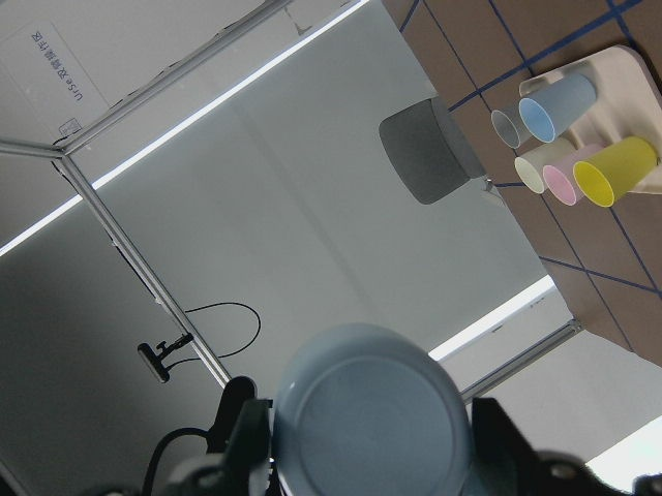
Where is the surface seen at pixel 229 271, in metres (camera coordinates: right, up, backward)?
(-0.507, -0.124, -2.245)

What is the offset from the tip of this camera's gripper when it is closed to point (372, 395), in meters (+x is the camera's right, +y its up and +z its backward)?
(0.000, 0.015, 0.018)

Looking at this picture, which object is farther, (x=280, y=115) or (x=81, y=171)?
(x=280, y=115)

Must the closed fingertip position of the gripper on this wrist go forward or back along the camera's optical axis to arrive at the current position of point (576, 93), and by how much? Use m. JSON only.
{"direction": "forward", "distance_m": 0.517}

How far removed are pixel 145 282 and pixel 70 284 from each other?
3.995 feet

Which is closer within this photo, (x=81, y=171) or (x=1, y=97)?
(x=81, y=171)

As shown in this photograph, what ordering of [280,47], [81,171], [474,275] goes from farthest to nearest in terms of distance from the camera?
[474,275]
[280,47]
[81,171]

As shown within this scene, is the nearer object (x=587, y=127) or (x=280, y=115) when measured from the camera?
(x=587, y=127)

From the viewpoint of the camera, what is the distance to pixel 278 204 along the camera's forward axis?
2211 millimetres

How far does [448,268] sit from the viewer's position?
7.438 ft

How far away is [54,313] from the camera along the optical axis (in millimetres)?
2240

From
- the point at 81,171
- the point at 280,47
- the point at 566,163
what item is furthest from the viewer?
the point at 280,47

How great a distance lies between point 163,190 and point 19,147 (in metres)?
1.14

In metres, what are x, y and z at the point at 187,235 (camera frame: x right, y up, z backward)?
(-0.693, 0.046, -2.219)

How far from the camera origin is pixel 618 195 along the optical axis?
0.65 meters

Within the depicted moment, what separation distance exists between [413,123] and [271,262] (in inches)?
35.33

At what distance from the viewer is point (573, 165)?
74.9 cm

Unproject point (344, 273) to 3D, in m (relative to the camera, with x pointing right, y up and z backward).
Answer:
(0.037, -0.134, -2.260)

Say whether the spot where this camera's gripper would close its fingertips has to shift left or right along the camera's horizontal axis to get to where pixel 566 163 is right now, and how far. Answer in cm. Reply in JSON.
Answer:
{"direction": "right", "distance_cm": 35.1}

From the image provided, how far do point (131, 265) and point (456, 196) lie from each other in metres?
1.49

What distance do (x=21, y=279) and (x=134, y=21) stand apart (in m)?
1.31

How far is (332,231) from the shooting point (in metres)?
2.23

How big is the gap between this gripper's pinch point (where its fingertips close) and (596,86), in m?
0.69

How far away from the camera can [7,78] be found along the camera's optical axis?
2200 millimetres

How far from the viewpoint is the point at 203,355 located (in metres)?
1.31

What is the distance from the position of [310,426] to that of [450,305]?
2237mm

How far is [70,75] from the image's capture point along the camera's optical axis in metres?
2.21
